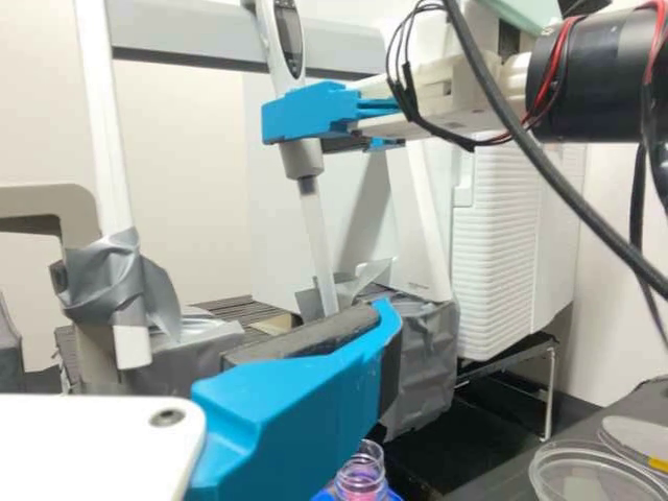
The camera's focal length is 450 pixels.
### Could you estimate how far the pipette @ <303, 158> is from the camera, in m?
Maybe 0.349 metres.

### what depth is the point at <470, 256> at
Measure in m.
Roughly 0.469 metres.

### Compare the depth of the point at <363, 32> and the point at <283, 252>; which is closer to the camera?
That would be the point at <363, 32>.

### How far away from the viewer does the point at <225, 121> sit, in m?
I'd estimate 1.060 metres.

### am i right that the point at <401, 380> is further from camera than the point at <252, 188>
No.

